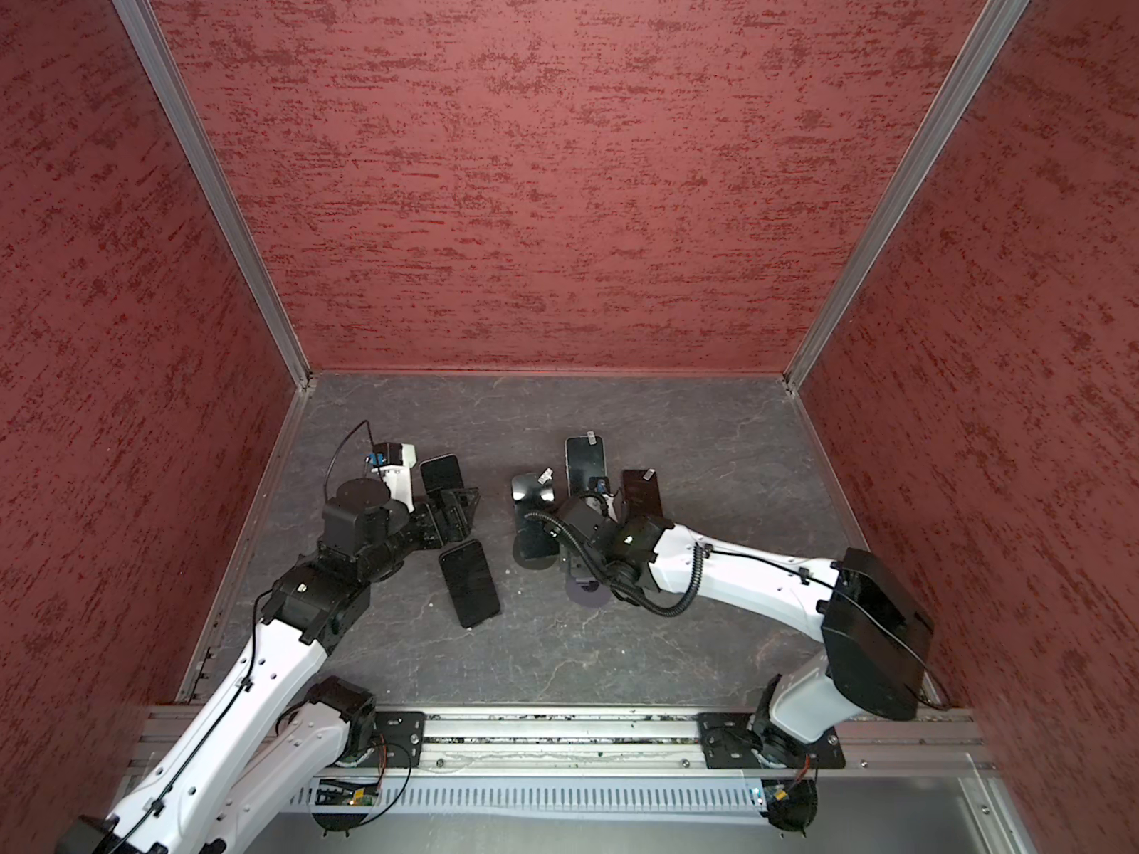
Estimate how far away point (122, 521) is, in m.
0.718
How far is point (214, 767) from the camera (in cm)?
42.1
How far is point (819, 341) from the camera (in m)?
1.170
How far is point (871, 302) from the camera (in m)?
1.010
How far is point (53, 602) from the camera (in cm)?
61.4
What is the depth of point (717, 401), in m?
1.195
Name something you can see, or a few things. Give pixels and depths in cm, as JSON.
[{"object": "black phone", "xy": [436, 474], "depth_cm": 91.2}, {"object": "aluminium front rail", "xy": [453, 738], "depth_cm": 77.0}, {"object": "white slotted cable duct", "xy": [354, 800], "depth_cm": 72.9}, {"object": "dark round centre stand", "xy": [537, 563], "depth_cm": 92.4}]
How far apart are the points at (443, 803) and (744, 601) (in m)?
0.521
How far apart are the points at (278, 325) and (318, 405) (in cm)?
19.2
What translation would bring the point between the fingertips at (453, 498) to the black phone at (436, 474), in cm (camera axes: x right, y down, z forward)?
-5.2, -2.0, 15.9
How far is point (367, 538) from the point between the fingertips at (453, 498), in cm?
20.5
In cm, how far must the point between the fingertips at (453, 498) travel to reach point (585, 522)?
20.5
